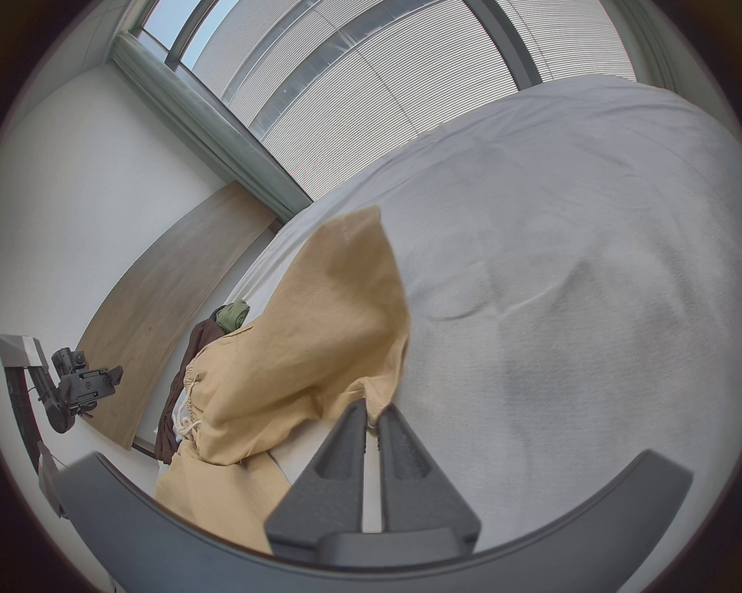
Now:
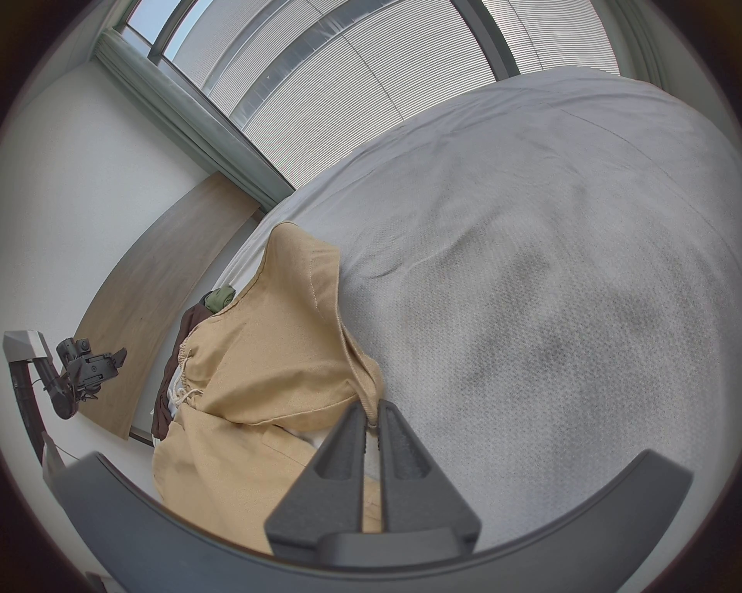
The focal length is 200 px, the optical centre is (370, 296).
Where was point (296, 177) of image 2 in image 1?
[314, 190]
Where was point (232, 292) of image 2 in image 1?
[246, 309]
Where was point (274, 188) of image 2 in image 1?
[292, 200]
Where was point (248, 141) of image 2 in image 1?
[266, 151]
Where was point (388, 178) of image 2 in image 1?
[432, 188]
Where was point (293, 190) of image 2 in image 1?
[312, 202]
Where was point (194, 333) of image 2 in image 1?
[202, 355]
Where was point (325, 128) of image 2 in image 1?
[344, 139]
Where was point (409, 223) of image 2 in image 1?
[485, 244]
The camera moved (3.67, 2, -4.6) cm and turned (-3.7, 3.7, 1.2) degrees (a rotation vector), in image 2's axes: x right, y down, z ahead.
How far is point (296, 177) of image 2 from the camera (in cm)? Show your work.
In image 1: (314, 190)
Lens distortion: too large to triangulate
Estimated depth ≈ 113.9 cm
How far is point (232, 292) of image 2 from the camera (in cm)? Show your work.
In image 1: (246, 309)
Lens distortion: too large to triangulate
Estimated depth ≈ 47.9 cm
